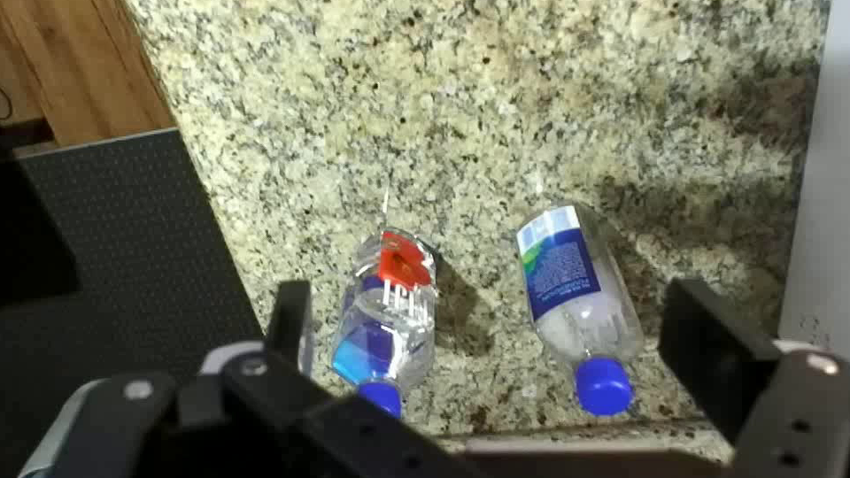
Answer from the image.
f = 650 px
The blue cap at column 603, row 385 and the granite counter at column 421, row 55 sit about 252 mm from each other.
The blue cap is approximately 31 mm in width.
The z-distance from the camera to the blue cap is 377 mm.
